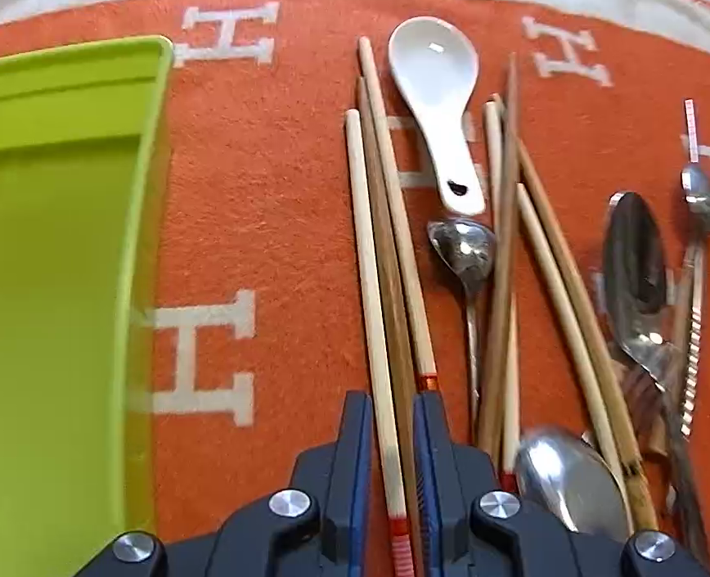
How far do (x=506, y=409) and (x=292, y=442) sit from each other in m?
0.071

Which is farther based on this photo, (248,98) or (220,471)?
(248,98)

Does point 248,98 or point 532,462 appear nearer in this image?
point 532,462

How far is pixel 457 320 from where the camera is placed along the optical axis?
17.2 cm

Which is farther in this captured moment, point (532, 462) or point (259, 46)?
point (259, 46)

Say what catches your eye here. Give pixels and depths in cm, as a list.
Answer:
- white ceramic spoon (436,99): 19.3 cm
- lime green tray (51,316): 15.4 cm

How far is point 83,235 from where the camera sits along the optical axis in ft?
0.542

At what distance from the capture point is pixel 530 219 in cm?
18.4

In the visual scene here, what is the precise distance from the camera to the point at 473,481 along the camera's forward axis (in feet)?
0.287

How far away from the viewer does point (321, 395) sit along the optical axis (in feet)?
0.518

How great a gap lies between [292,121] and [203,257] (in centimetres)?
6.6

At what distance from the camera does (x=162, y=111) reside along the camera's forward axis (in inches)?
5.48

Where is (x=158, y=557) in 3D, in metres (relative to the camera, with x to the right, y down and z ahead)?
(-0.031, 0.042, 0.066)

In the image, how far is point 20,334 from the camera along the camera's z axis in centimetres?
15.0

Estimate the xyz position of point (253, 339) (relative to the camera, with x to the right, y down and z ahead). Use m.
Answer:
(-0.033, 0.017, 0.162)

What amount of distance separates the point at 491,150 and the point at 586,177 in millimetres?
47

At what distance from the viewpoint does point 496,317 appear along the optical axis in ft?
0.545

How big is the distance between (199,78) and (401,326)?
0.135 metres
